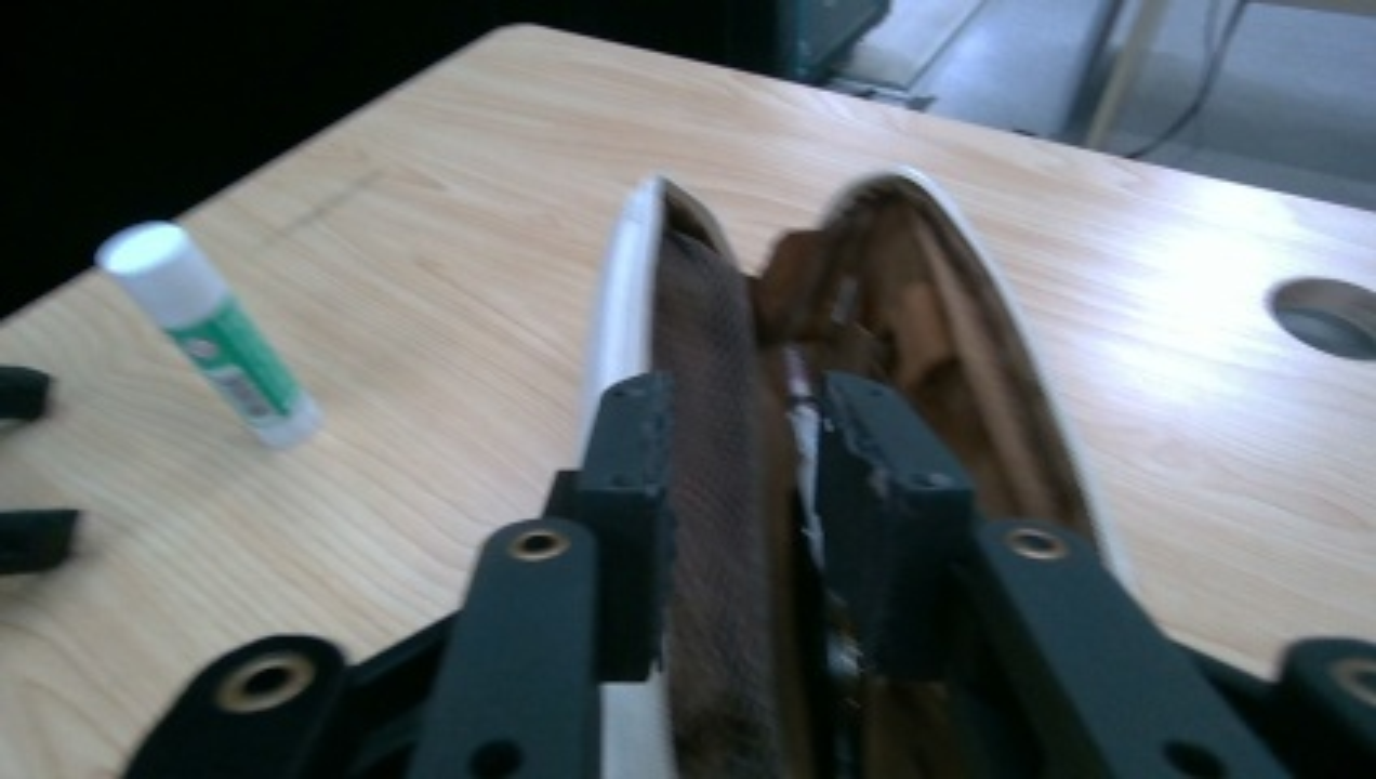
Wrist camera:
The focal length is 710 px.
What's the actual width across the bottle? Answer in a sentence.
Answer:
The estimated width of the bottle is 0.9 inches.
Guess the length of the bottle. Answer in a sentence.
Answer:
The longest measurement of the bottle is around 3.9 inches.
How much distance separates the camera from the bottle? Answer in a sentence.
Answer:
The z-distance from the camera to the bottle is 8.9 inches.
